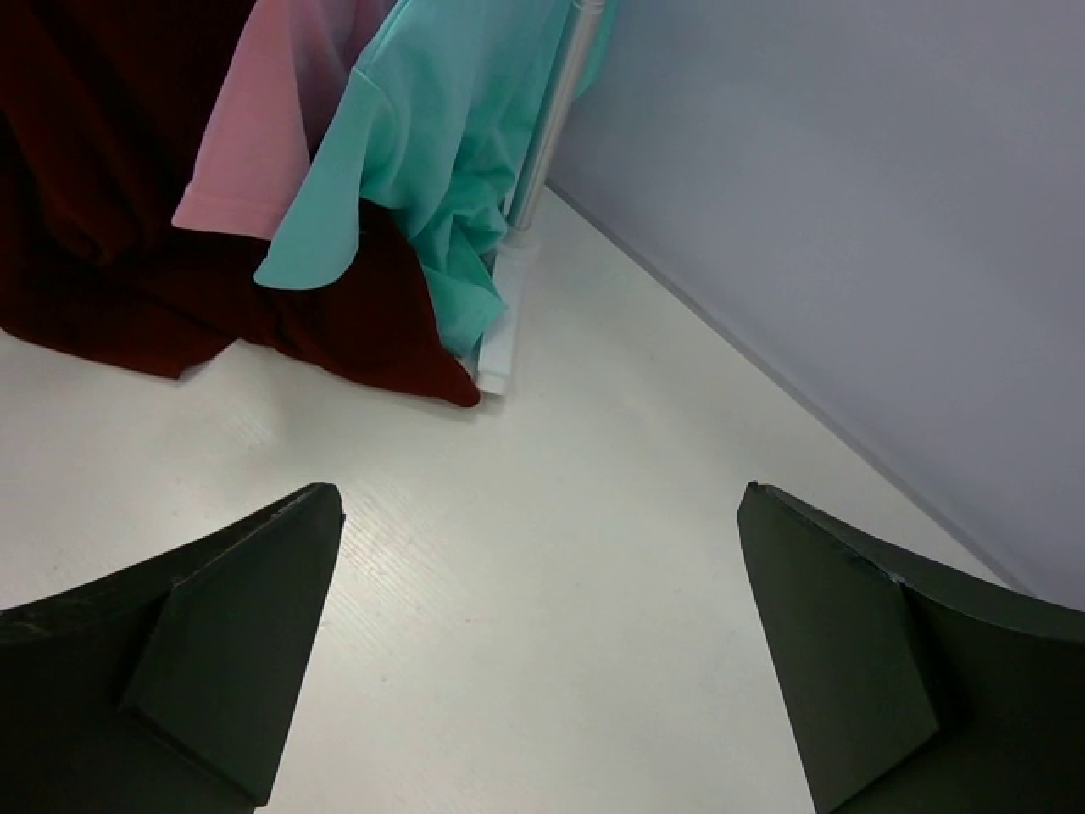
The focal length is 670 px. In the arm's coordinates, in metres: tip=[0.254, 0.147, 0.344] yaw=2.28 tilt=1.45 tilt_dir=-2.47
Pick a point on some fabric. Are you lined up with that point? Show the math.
Fabric: pixel (299, 46)
Going straight down, the gripper lands at: (380, 725)
Offset right in the image ~ -0.104 m
Offset up in the image ~ 0.278 m
Image right, in the arm's axes = (cos(yaw), sin(yaw)) = (cos(2.28), sin(2.28)) = (-0.651, 0.759)
Image up, in the arm's axes = (-sin(yaw), cos(yaw)) = (-0.759, -0.651)
Move = offset right * image right + offset up * image up = -0.104 * (-0.651, 0.759) + 0.278 * (-0.759, -0.651) = (-0.143, -0.260) m
Target = tip + move = (0.254, 0.147) + (-0.143, -0.260) = (0.111, -0.113) m
Length of the move = sqrt((-0.143)**2 + (-0.260)**2) = 0.297 m
Lined up (within 0.02 m)? 0.297 >= 0.02, so no
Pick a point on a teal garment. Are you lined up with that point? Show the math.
Teal garment: pixel (431, 128)
Going straight down, the gripper lands at: (380, 725)
Offset right in the image ~ -0.031 m (as if seen from straight overhead; perspective puts the point's pixel right of the landing spot)
Offset up in the image ~ 0.286 m
Image right, in the arm's axes = (cos(yaw), sin(yaw)) = (cos(2.28), sin(2.28)) = (-0.651, 0.759)
Image up, in the arm's axes = (-sin(yaw), cos(yaw)) = (-0.759, -0.651)
Move = offset right * image right + offset up * image up = -0.031 * (-0.651, 0.759) + 0.286 * (-0.759, -0.651) = (-0.197, -0.210) m
Target = tip + move = (0.254, 0.147) + (-0.197, -0.210) = (0.057, -0.063) m
Length of the move = sqrt((-0.197)**2 + (-0.210)**2) = 0.288 m
Lined up (within 0.02 m)? 0.288 >= 0.02, so no
